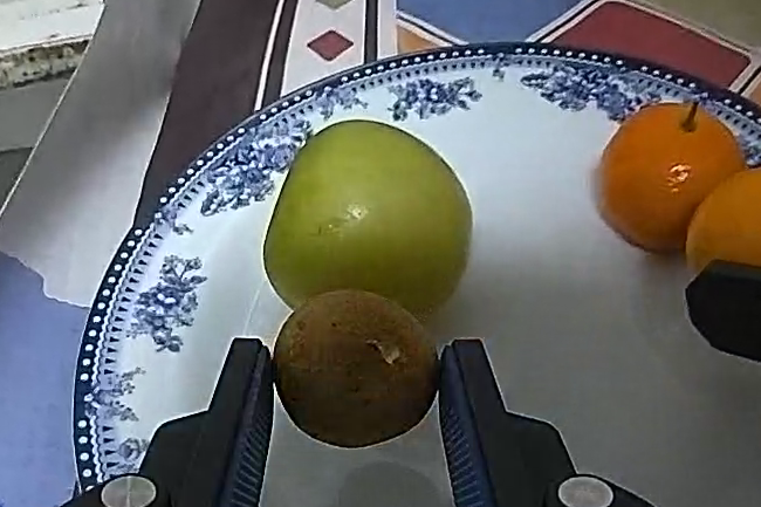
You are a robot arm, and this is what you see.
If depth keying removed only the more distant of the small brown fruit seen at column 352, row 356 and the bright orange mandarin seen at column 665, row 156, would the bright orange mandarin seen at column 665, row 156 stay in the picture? no
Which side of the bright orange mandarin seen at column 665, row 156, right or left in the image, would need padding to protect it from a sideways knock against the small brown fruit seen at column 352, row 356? left
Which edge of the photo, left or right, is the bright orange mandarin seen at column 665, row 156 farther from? left
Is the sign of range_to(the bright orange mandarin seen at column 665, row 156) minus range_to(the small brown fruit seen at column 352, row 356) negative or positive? positive
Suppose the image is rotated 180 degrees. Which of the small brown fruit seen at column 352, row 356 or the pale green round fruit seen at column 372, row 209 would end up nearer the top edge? the small brown fruit
